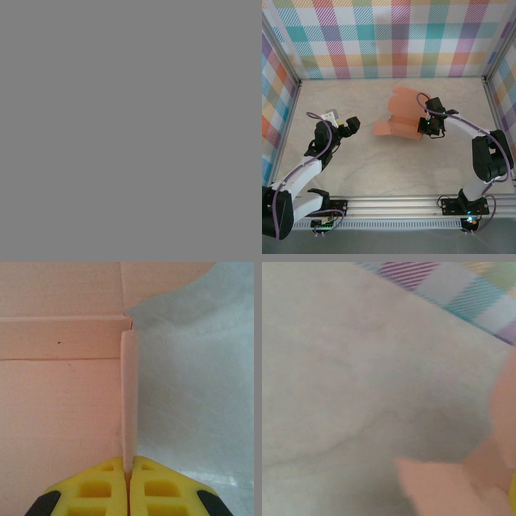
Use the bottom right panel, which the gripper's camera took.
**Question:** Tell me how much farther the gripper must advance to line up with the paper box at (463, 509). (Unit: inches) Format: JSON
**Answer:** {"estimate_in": 3.5}

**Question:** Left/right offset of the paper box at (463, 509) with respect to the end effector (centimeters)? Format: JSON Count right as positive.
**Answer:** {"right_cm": 8.1}

